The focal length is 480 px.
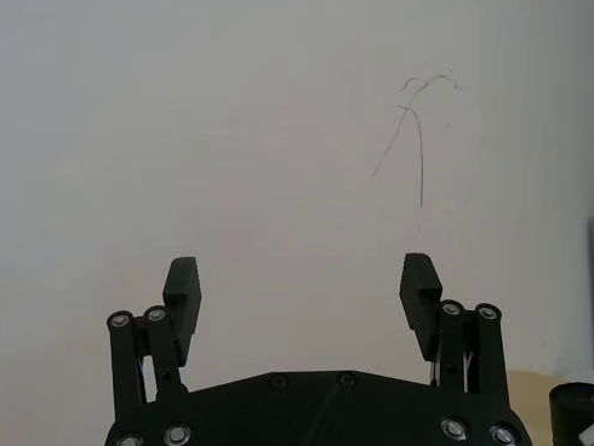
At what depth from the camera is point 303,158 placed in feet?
1.349

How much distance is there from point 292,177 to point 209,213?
8.4 cm

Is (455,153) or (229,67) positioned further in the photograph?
(455,153)

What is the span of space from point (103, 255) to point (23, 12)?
0.503ft

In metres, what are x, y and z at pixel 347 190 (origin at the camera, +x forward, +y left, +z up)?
(0.446, -0.047, 0.030)

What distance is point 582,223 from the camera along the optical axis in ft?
2.633

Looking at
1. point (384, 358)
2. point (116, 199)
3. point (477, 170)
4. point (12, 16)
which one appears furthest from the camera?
point (477, 170)

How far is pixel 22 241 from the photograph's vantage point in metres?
0.281

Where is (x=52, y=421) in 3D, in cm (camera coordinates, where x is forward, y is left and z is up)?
(30.8, 15.8, -12.8)

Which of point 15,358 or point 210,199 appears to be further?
point 210,199

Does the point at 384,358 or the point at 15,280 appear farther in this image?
the point at 384,358

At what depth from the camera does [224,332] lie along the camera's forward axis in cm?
38.1

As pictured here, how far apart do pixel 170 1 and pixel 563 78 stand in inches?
25.10

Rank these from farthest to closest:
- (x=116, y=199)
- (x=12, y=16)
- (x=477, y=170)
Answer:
(x=477, y=170), (x=116, y=199), (x=12, y=16)

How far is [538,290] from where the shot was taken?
71.0cm

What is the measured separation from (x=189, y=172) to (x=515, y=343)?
546 millimetres

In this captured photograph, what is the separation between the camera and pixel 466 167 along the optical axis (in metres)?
0.569

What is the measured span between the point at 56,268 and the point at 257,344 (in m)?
0.175

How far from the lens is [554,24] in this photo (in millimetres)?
698

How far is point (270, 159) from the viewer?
38.9cm

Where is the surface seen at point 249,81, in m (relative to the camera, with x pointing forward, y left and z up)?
(0.372, 0.038, 0.111)

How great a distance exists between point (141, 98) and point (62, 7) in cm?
7.0

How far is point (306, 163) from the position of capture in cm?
41.3
